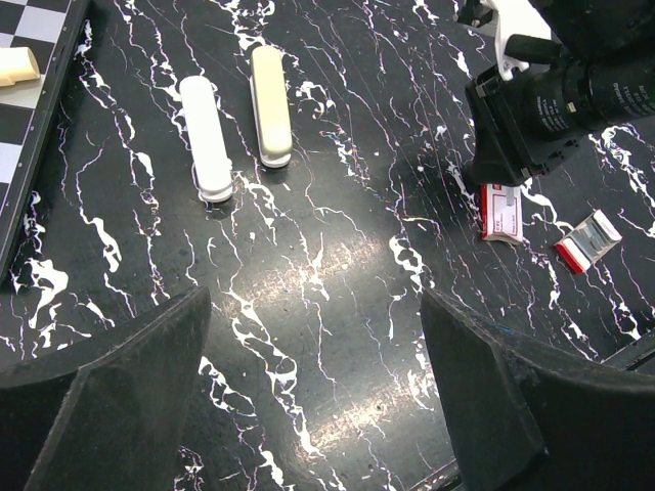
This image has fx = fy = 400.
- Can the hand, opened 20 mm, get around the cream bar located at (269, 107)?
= No.
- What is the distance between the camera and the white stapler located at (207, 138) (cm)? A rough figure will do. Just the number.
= 34
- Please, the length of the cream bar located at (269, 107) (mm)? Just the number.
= 112
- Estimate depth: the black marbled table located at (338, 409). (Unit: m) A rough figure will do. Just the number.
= 0.34
